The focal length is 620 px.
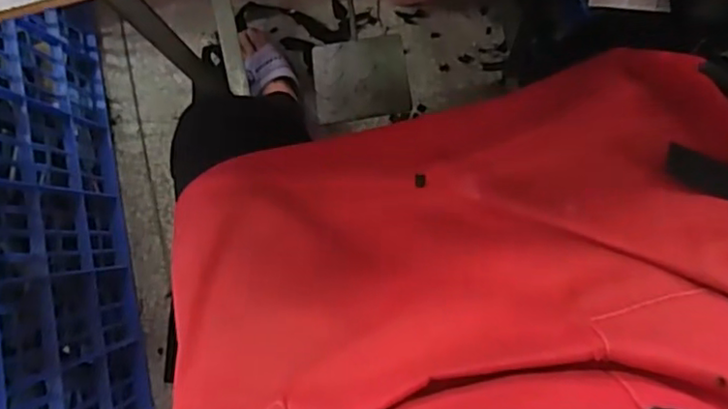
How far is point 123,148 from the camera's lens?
1.053m

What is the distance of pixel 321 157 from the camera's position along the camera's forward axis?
525 millimetres

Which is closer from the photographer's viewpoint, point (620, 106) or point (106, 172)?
point (620, 106)

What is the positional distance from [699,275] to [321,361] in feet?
0.853

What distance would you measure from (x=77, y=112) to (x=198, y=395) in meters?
0.683

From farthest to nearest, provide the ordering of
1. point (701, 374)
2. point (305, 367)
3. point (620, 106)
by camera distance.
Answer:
point (620, 106), point (305, 367), point (701, 374)

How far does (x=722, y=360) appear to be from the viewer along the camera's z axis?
0.387 m

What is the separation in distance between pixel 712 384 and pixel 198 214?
37.1 centimetres

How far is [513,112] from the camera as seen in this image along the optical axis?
532 millimetres

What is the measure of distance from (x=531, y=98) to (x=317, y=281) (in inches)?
9.53

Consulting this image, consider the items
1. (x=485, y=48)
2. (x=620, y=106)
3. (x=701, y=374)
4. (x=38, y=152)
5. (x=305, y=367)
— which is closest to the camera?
(x=701, y=374)

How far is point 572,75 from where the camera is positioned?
1.694 ft

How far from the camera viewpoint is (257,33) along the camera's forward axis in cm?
100.1

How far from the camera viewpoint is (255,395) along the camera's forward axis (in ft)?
1.446

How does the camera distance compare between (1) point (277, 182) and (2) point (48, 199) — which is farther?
(2) point (48, 199)

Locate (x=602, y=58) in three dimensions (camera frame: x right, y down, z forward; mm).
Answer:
(194, -120, 497)

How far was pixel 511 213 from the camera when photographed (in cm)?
48.9

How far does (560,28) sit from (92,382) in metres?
0.807

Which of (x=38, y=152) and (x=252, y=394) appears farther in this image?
(x=38, y=152)

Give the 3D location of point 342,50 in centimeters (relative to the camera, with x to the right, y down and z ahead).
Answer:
(-2.9, -21.0, 82.4)

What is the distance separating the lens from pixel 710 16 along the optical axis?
1.599 feet

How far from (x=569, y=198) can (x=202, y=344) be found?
0.971 ft

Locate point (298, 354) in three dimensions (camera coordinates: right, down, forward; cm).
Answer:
(-4.5, 10.2, 44.2)
